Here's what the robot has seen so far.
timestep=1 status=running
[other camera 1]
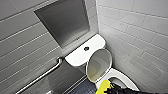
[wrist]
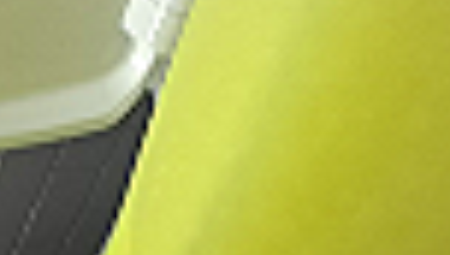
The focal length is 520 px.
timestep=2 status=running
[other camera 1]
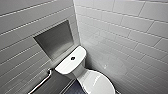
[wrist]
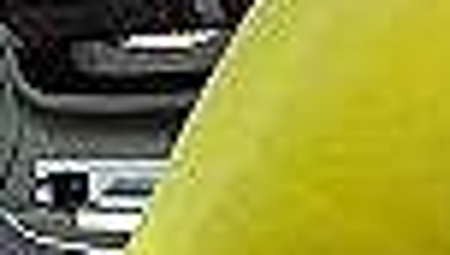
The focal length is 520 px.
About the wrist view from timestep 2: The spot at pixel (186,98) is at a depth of 14.7 inches.
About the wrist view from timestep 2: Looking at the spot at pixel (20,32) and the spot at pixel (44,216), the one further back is the spot at pixel (44,216).
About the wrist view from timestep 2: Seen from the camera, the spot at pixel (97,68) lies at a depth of 17.9 inches.
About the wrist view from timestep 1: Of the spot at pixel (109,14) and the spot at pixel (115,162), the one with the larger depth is the spot at pixel (115,162).
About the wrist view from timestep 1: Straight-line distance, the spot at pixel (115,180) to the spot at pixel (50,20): 22.3 inches.
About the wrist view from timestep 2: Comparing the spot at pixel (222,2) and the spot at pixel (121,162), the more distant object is the spot at pixel (121,162).
